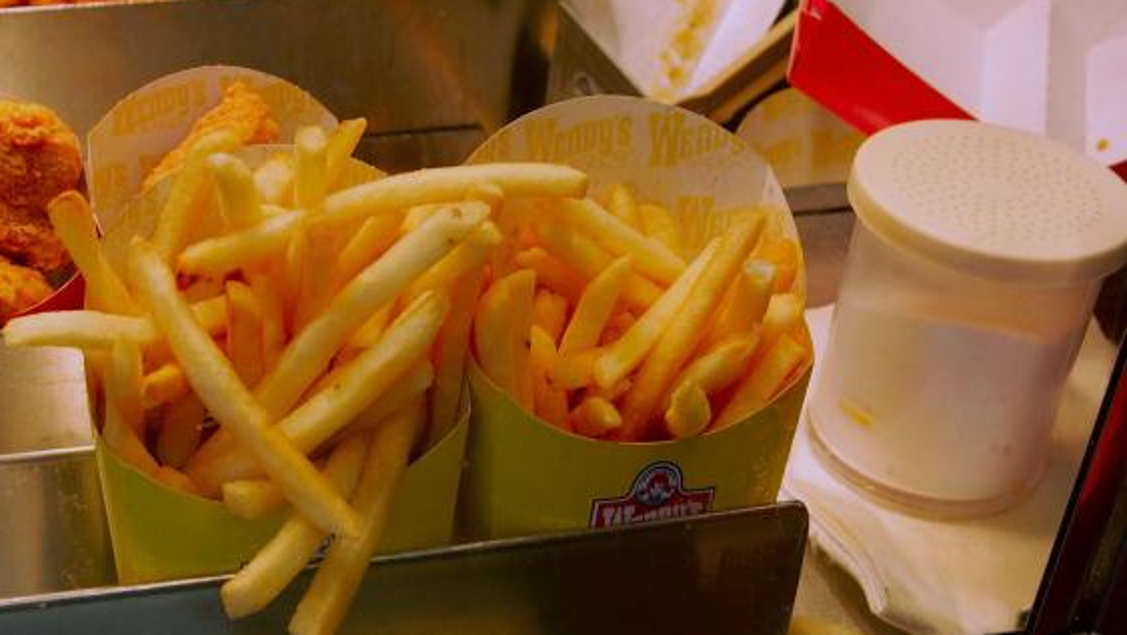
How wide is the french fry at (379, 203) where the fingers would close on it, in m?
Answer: 0.008
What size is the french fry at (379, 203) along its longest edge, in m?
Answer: 0.116
